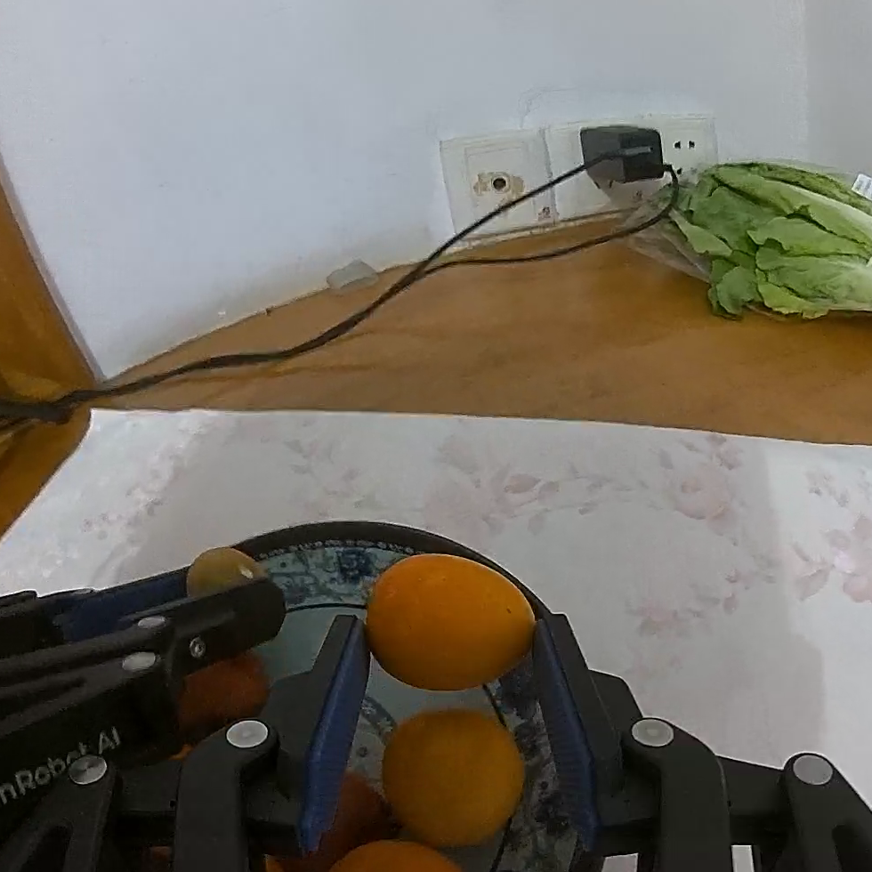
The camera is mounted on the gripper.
Would the white flowery cloth seen at (810, 560) be right of centre in a horizontally flipped copy of this image?
No.
To push the white flowery cloth seen at (810, 560) off the farther of the photo's left and right edges, which side of it do I poke, left or right?
Right.
